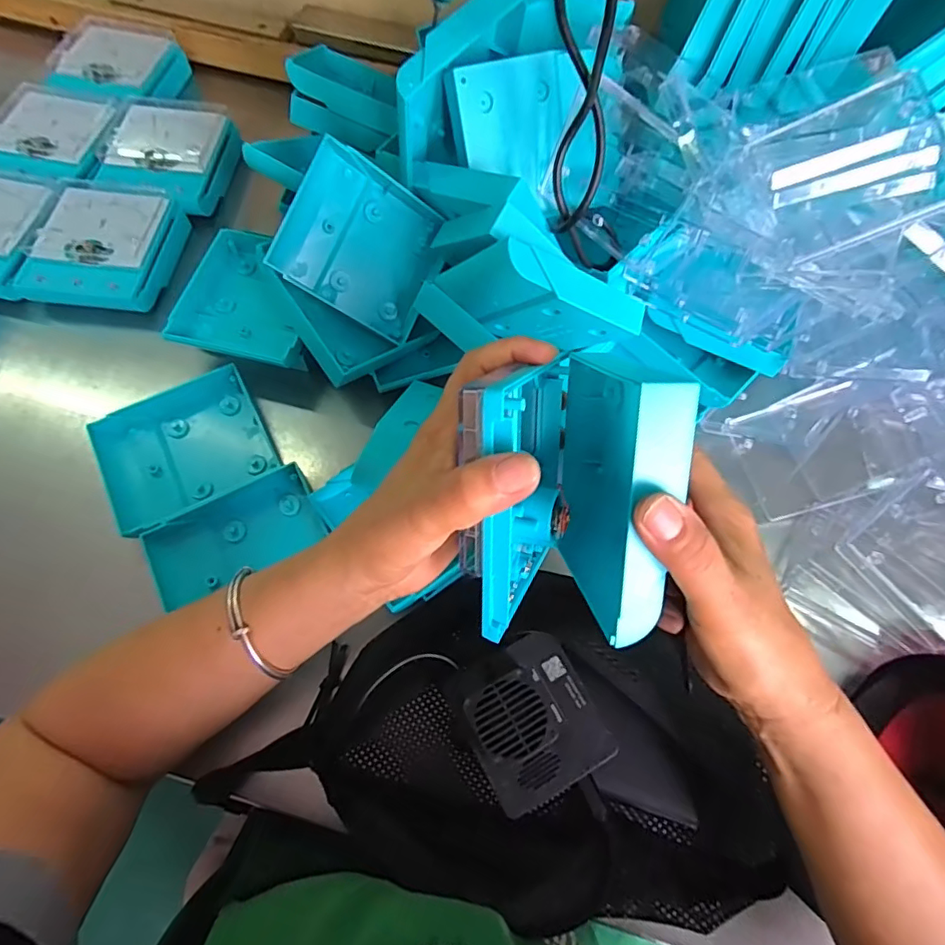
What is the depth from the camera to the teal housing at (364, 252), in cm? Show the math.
Edges: (295, 193), (434, 271)
Actual span across the view ≈ 12.1 cm
Span in the image = √((434 − 295)² + (271 − 193)²) = 159 px
Focal length ≈ 530 px
Distance from the camera = focal length × actual span / span in the image = 530 × 12.1 / 159 = 40.3 cm
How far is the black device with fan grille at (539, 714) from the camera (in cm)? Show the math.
Edges: (488, 658), (564, 792)
Actual span across the view ≈ 8.5 cm
Span in the image = √((564 − 488)² + (792 − 658)²) = 154 px
Distance from the camera = focal length × actual span / span in the image = 530 × 8.5 / 154 = 29.3 cm
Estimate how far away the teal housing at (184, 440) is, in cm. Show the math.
Edges: (104, 484), (260, 414)
Actual span across the view ≈ 13.1 cm
Span in the image = √((260 − 104)² + (484 − 414)²) = 171 px
Distance from the camera = focal length × actual span / span in the image = 530 × 13.1 / 171 = 40.6 cm
